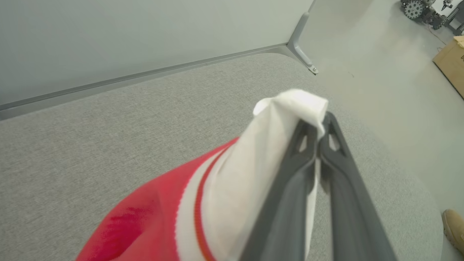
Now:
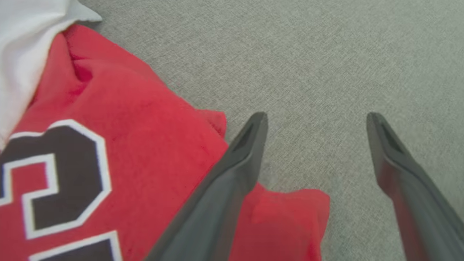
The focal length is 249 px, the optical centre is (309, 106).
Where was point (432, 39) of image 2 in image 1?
[385, 230]
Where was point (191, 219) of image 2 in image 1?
on the gripper
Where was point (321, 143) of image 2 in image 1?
out of view
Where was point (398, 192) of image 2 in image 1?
on the gripper
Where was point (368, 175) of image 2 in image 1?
out of view
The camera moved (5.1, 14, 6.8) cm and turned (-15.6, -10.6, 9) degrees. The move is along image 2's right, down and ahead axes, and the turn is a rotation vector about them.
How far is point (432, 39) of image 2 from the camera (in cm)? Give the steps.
Match in image 1: (385, 230)
Lens distortion: small
Without the rotation = (385, 230) rotated by (15.6, 10.6, -9) degrees = (443, 144)
Disparity in y = 144 − 39 = 105 px
Pixels from centre = 144 − 106 = 38 px
Depth = (focal length × move down − pixels from centre × move ahead) ÷ disparity = (249 × 14 − 38 × 6.8) ÷ 105 = (3486 − 258.4) ÷ 105 = 3227.6 ÷ 105 = 30.7 cm
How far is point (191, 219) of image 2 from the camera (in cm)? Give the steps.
Match in image 1: it moves with the camera, so can't triangulate
Depth by eye ≈ 5.9 cm
